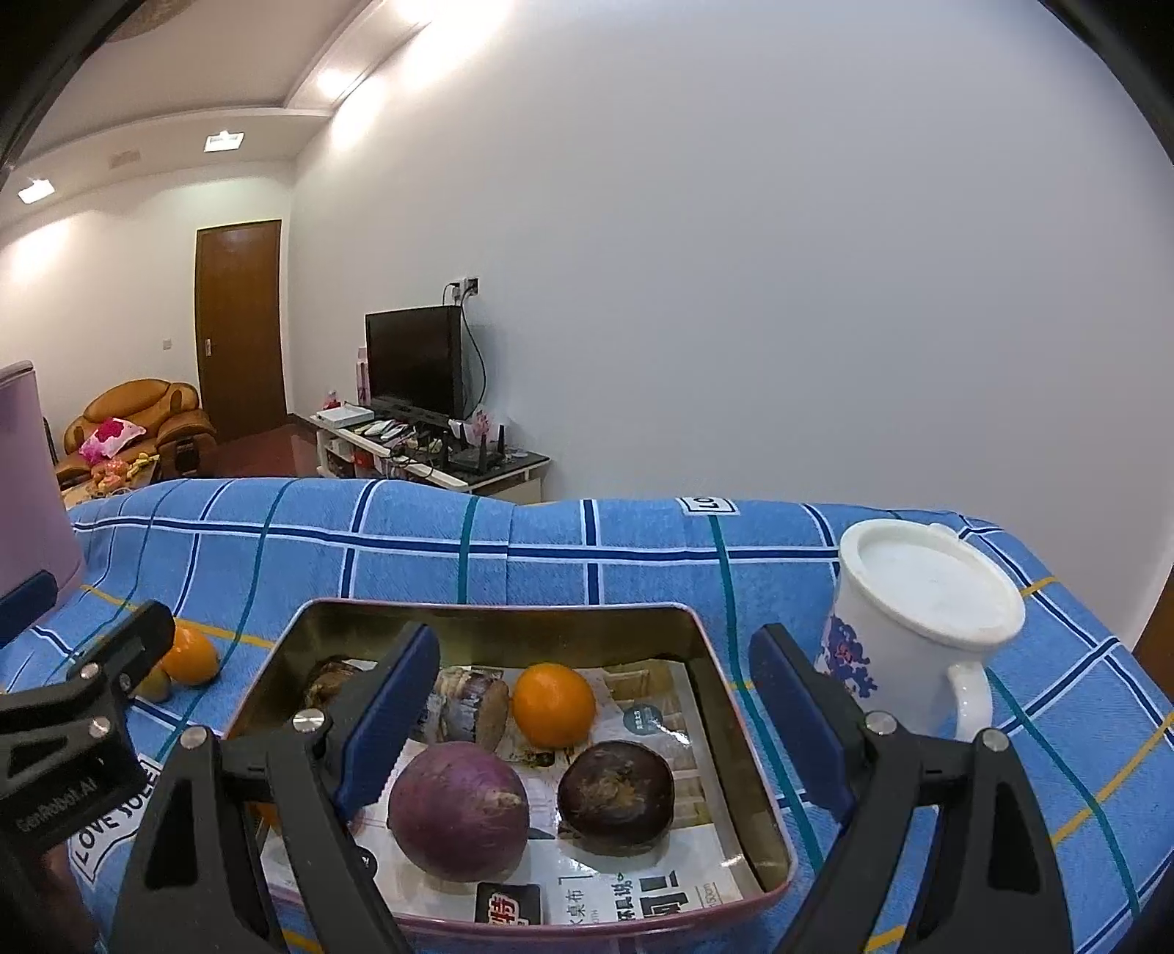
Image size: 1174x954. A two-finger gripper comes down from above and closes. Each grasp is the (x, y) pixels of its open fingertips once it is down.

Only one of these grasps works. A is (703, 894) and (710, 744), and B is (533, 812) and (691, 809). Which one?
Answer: B

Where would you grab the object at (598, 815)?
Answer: [[613, 736], [624, 894]]

